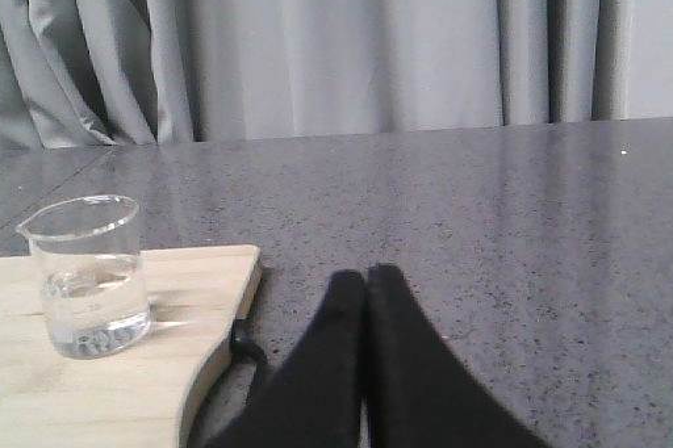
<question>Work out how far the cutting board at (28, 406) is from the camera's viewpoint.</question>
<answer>259 mm</answer>
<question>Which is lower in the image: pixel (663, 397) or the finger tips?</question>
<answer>Pixel (663, 397)</answer>
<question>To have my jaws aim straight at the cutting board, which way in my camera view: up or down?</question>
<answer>Down</answer>
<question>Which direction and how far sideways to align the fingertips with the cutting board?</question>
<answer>Left by 136 mm</answer>
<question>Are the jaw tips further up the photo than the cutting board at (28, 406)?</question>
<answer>Yes</answer>
